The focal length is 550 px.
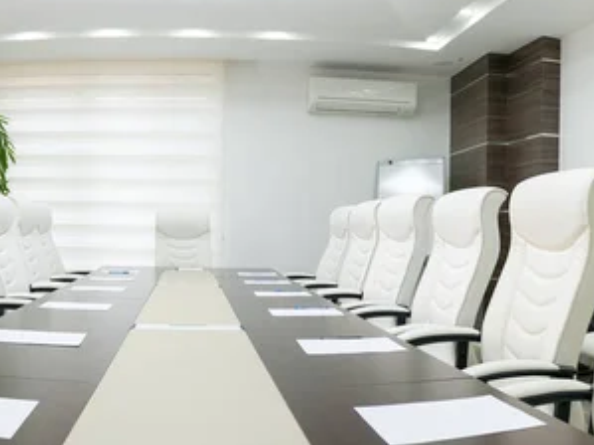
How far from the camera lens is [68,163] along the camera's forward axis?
583 cm

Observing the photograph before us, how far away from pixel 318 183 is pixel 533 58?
2.34 metres

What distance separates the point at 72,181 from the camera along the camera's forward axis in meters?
5.85

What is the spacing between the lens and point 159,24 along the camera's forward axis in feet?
15.8

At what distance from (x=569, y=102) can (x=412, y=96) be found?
4.84ft

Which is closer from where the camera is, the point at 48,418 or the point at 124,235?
the point at 48,418

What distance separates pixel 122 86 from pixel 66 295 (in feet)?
13.2

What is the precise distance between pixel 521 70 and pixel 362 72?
152 centimetres

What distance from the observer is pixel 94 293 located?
2.47 metres

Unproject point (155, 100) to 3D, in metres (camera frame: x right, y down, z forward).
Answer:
(-1.56, -1.34, 5.92)

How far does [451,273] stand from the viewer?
255 cm

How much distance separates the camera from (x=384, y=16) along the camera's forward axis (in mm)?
4814

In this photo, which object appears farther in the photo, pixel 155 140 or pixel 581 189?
pixel 155 140

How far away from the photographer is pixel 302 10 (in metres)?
4.60

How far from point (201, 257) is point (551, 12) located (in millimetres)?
3433

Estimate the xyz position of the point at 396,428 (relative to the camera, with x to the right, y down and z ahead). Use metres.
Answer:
(0.14, 0.31, 0.86)

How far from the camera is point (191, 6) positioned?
4.43m

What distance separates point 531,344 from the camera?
6.15ft

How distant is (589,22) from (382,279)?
3.30 metres

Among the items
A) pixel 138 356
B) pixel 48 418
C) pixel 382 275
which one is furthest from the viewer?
pixel 382 275

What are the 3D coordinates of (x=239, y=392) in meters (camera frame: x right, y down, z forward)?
(-0.11, 0.31, 1.00)

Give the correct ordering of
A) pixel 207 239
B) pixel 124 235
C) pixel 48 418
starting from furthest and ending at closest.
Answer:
pixel 124 235 > pixel 207 239 > pixel 48 418

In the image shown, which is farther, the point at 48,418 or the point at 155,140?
the point at 155,140
